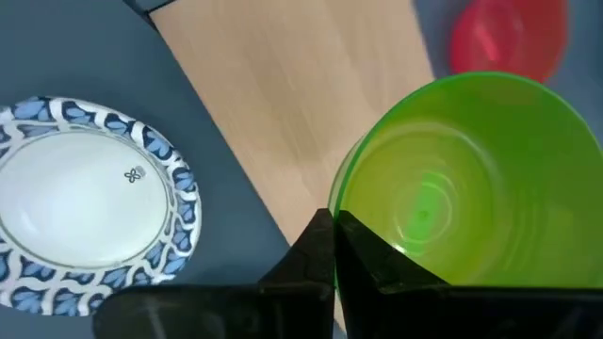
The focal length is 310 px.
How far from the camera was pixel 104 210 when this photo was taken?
26.7cm

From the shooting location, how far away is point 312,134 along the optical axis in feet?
0.889

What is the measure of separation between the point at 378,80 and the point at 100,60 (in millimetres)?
231

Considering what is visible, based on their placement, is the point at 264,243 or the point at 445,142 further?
the point at 264,243

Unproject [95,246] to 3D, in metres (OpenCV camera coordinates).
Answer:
(-0.189, 0.068, 0.273)

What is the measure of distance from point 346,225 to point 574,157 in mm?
111

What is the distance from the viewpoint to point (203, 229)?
0.989 feet

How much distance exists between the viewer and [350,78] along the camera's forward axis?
267 millimetres

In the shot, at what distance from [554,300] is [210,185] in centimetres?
28.1

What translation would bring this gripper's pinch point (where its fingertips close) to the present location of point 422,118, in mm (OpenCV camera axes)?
(43, -42, 27)

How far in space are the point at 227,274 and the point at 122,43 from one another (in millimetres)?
237

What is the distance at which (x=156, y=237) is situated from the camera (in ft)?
0.916

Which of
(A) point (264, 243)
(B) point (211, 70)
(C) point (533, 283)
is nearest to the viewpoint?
(C) point (533, 283)

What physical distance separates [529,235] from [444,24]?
9.85 inches

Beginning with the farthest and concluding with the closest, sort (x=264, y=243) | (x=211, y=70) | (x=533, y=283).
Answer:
(x=264, y=243) → (x=211, y=70) → (x=533, y=283)

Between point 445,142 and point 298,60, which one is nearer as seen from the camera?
point 445,142

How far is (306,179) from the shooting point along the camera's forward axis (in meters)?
0.282

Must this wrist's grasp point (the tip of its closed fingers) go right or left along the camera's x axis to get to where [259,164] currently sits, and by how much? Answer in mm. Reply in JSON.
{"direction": "left", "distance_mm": 50}

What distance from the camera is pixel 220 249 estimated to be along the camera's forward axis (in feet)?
1.026

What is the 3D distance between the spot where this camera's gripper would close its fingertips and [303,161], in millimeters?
170

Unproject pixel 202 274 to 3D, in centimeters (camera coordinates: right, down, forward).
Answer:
(-10.8, 10.9, 31.8)

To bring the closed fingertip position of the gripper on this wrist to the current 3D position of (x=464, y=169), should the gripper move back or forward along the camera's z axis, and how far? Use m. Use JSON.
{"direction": "forward", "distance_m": 0.041}

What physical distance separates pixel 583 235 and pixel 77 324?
0.409m

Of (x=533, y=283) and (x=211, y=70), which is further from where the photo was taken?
(x=211, y=70)

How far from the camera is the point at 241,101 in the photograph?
24.6cm

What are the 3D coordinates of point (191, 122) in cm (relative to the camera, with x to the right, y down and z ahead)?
(-9.8, -4.2, 26.5)

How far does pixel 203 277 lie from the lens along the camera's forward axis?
31.9cm
